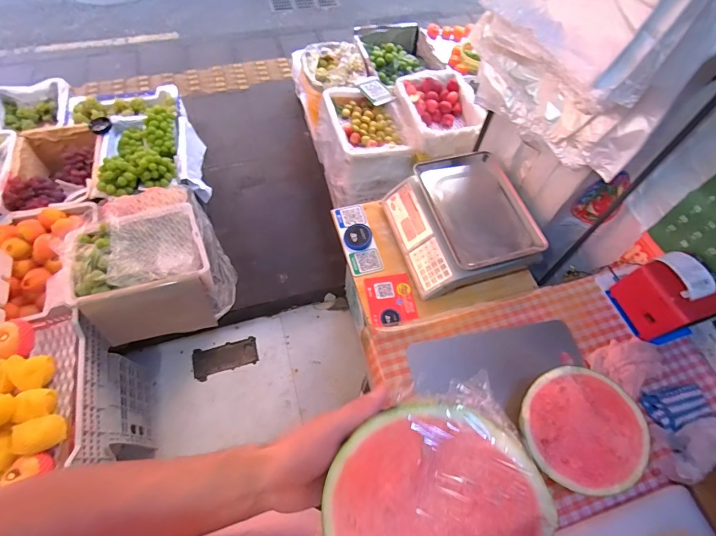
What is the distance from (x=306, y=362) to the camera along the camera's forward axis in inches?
62.54

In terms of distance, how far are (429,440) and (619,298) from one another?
691 millimetres

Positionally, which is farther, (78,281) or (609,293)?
(78,281)

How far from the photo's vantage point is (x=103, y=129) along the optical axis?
1.617 metres

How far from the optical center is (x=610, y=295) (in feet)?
2.600

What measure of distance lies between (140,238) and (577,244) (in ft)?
4.159

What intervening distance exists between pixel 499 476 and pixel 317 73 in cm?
178.6

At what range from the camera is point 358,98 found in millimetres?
1582

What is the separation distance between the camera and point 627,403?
1.912ft

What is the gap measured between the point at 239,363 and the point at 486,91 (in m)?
1.309

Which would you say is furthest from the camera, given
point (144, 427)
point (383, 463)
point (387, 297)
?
point (144, 427)

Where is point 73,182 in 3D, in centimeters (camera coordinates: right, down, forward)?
(-122.3, -37.0, 160.1)

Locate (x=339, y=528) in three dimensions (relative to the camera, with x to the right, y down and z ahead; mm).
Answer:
(-15, 210, 300)

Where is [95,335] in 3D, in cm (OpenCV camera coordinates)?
(-80.7, 20.9, 114.7)

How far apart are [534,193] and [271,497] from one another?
3.035 ft

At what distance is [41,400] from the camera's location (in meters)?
0.975

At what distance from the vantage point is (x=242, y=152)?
203.3 cm

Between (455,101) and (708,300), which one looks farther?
(455,101)

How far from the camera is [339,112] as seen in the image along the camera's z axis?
1.525 m

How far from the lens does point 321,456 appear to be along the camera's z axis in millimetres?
308

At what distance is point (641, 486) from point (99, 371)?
1.349 meters

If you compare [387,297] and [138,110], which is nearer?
[387,297]

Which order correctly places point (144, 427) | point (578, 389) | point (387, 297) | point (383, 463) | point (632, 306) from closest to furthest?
point (383, 463) < point (578, 389) < point (632, 306) < point (387, 297) < point (144, 427)
